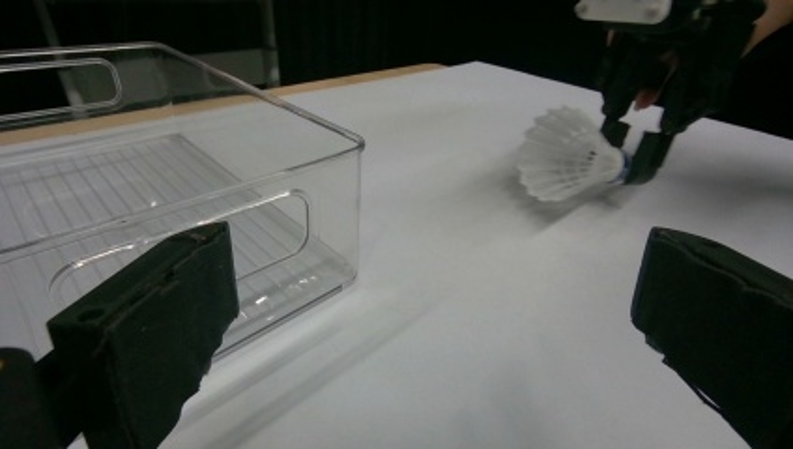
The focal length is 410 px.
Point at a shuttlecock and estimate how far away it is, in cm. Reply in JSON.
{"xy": [565, 156], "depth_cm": 29.1}
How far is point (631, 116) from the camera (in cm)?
50.0
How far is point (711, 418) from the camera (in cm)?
16.7
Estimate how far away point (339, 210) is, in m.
0.18
